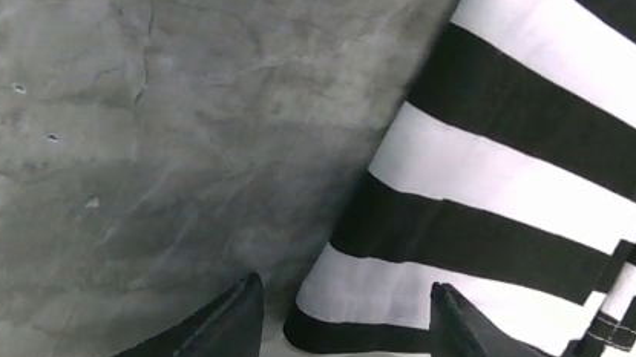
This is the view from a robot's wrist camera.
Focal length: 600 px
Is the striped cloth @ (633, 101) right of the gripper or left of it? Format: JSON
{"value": "right"}
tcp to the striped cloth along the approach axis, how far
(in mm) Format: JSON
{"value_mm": 55}
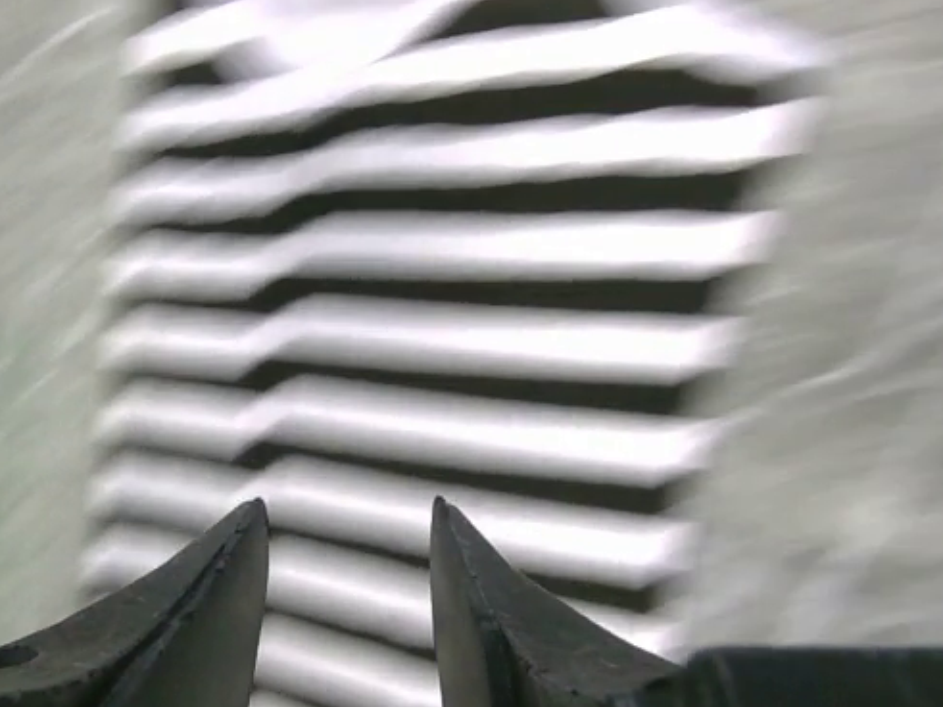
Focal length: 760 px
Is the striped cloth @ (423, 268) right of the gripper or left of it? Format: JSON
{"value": "right"}
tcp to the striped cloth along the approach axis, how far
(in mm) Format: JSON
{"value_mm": 175}
